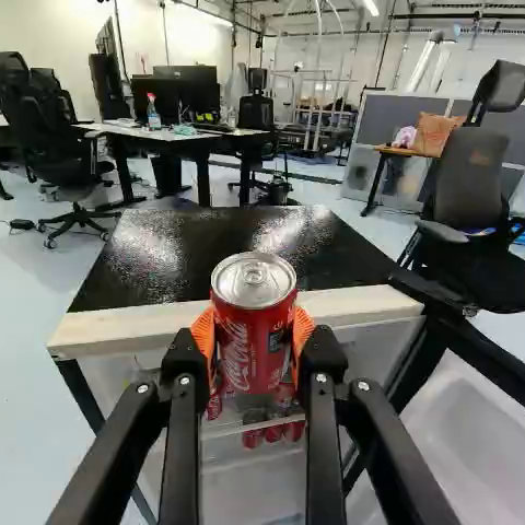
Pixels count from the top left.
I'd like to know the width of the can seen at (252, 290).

0.049 m

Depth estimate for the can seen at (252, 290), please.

0.163 m

